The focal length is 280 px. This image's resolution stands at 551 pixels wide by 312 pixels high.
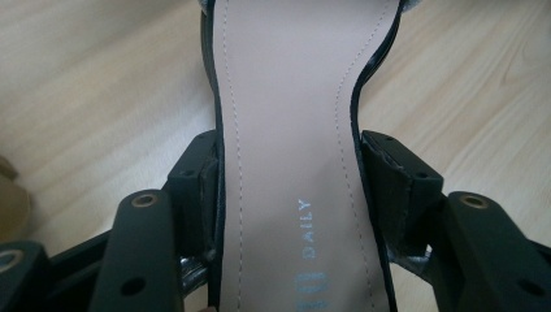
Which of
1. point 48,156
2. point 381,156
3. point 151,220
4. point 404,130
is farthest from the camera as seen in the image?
point 404,130

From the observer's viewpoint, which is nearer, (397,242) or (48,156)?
(397,242)

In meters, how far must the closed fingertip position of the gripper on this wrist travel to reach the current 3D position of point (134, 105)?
0.102

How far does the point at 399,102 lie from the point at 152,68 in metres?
0.154

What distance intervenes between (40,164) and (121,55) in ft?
0.234

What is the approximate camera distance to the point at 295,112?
9.7 cm

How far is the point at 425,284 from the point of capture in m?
0.164

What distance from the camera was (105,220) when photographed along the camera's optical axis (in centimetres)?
14.2

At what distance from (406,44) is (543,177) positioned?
0.131 m

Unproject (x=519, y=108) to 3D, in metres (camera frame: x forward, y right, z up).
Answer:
(0.200, 0.174, 0.034)

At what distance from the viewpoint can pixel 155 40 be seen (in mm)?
164

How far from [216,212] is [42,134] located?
0.397ft

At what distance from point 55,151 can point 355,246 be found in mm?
153

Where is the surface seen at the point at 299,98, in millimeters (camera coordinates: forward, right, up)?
(99, 8, 20)

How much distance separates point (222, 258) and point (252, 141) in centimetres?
3.7

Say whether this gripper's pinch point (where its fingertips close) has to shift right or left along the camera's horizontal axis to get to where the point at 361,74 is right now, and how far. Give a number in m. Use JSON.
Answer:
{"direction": "right", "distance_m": 0.022}

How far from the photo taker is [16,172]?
13.9cm

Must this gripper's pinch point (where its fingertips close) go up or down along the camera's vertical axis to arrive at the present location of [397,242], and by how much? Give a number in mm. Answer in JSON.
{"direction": "down", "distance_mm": 23}

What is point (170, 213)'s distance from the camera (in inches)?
2.70

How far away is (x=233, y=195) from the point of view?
0.289 ft

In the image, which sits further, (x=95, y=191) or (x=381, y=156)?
(x=95, y=191)

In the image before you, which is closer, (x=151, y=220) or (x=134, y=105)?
(x=151, y=220)

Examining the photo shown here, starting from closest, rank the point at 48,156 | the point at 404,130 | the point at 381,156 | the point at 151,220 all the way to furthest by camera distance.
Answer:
the point at 151,220 → the point at 381,156 → the point at 48,156 → the point at 404,130

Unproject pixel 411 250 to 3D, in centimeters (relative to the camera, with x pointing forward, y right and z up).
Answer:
(8.0, 3.9, -2.7)

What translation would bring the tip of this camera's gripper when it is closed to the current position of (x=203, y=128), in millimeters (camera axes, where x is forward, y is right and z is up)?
(48, -50, 18)

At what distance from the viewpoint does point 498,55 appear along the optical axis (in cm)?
20.6

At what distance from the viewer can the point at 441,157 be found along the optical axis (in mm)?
181
